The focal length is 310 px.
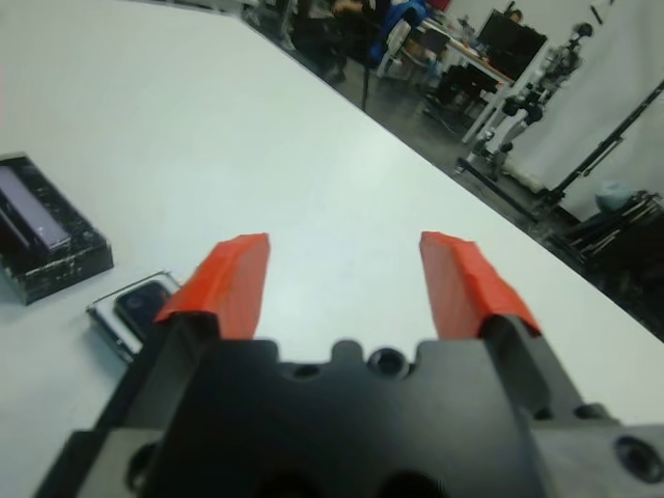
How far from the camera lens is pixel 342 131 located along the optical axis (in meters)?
0.535

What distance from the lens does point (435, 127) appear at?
3.261 metres

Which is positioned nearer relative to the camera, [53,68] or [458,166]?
[53,68]

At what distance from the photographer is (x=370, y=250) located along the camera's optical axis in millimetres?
352

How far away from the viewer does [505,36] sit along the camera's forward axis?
9.558ft

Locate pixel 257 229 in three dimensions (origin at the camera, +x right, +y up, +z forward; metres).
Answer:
(-0.082, 0.038, 0.303)

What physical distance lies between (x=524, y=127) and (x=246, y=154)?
3122 mm

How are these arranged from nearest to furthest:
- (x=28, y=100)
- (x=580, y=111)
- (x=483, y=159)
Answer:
(x=28, y=100), (x=580, y=111), (x=483, y=159)

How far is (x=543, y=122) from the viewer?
2.789 metres

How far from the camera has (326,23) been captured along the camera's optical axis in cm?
228.7

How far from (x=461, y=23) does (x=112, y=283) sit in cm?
422.6

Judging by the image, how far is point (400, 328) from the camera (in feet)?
0.964

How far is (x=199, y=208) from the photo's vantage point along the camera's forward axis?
29.2 cm

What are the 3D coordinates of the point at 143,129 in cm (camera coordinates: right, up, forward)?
(-21.5, 15.2, 33.4)

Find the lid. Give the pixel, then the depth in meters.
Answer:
[40,233], 0.190 meters

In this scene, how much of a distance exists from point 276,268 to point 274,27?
3272 millimetres

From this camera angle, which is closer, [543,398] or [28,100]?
[543,398]

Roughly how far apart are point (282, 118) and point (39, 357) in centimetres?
42.2
